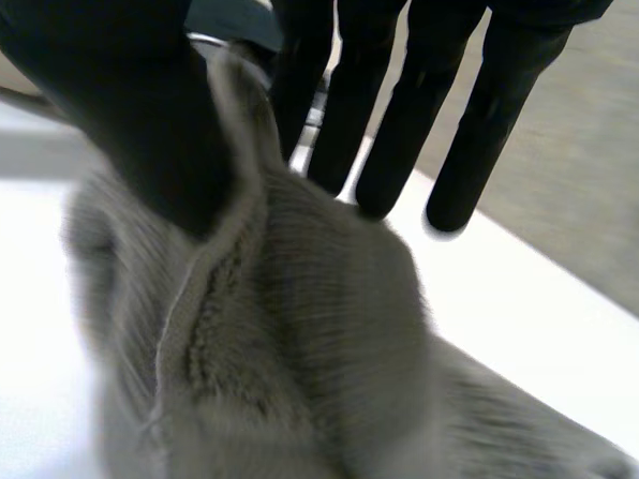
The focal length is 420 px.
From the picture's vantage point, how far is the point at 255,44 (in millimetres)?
501

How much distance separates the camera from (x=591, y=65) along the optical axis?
574 millimetres

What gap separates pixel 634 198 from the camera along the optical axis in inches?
21.76

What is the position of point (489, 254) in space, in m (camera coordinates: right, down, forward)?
(0.215, 0.019, 0.542)

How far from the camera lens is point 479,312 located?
40.1cm

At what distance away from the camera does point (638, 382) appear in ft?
1.342

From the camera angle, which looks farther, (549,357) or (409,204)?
(409,204)

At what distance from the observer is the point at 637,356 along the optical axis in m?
0.457

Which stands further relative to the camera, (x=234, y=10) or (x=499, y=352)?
(x=234, y=10)

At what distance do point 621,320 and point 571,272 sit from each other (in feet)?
0.316

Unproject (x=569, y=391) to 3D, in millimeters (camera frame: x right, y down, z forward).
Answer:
(207, 126, 353)

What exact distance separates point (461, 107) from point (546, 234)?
0.249m

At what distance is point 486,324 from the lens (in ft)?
1.274

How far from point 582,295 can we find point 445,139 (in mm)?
331

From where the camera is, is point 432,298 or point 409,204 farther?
point 409,204

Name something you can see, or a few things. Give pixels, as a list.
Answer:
- grey cloth [310,360]

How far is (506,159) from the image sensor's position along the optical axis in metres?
0.660

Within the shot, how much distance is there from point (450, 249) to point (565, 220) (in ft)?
0.748
